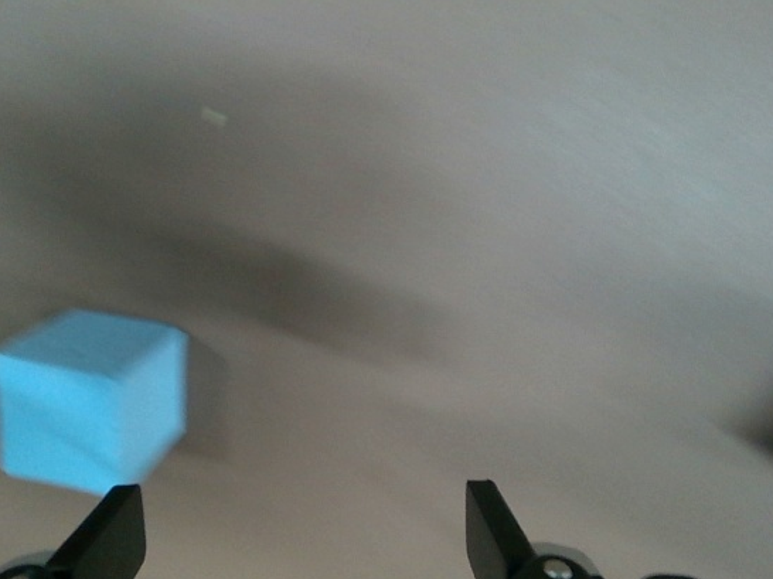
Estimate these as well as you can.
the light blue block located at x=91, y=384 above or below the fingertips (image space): above
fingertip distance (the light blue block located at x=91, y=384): 10.8 cm
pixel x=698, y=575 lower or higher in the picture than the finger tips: lower
